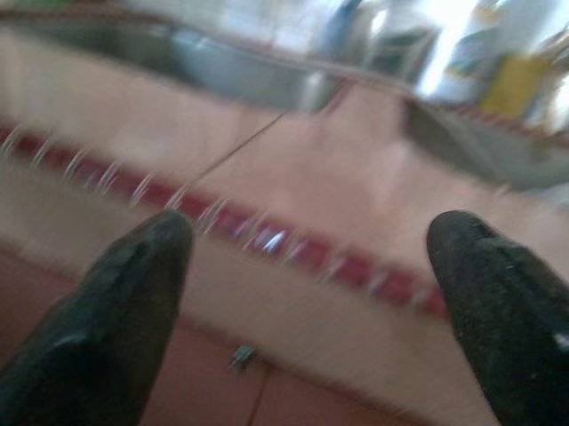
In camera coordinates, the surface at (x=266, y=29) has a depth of 64.6 centimetres.
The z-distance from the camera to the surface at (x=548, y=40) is 55.3 centimetres.
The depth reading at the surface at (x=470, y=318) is 7.7 centimetres.
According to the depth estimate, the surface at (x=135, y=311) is 6.4 centimetres from the camera.
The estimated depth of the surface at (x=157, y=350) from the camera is 7.5 centimetres.
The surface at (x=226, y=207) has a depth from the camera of 19.2 centimetres.
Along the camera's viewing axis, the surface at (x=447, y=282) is 8.9 centimetres out.
